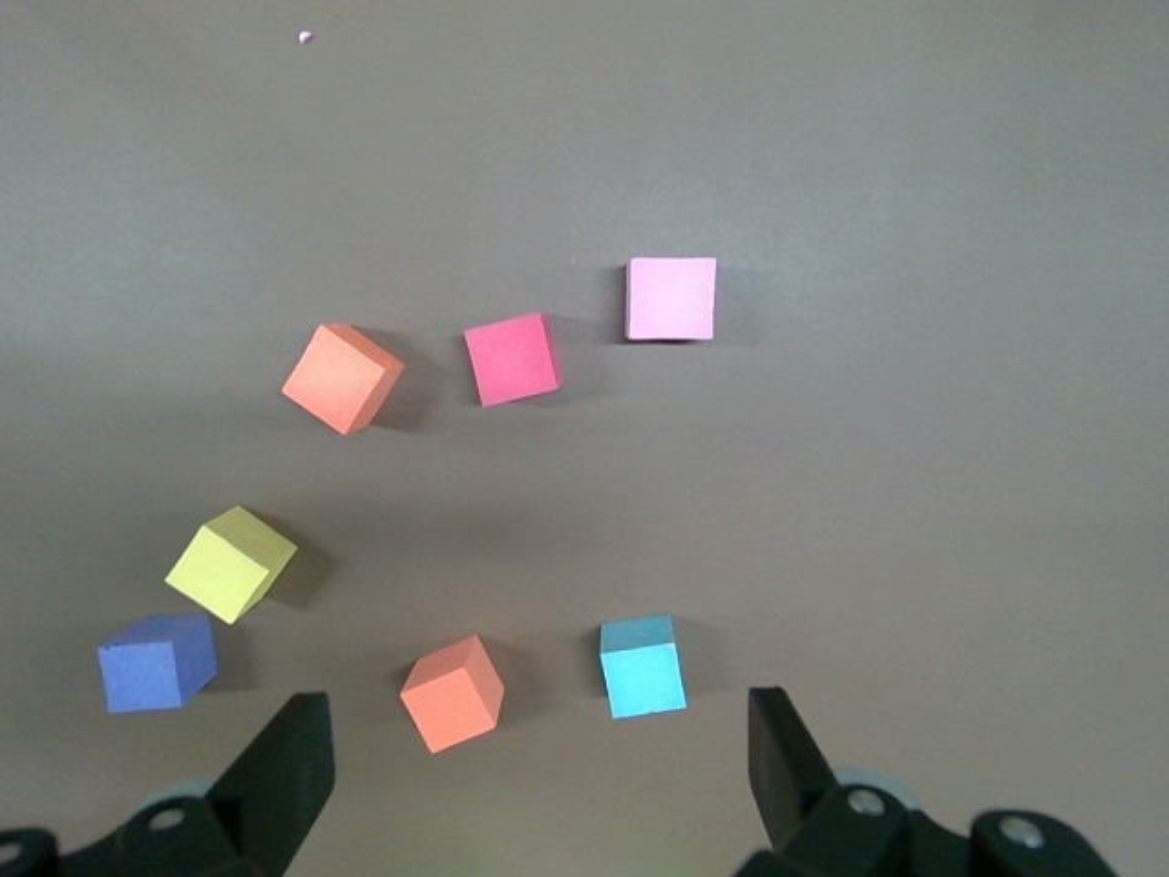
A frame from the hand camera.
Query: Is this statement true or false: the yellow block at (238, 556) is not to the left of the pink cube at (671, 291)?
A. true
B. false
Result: B
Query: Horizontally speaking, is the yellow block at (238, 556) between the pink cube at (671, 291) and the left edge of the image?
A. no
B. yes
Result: B
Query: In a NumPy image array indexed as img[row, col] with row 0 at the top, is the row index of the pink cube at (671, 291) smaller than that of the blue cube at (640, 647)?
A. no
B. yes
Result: B
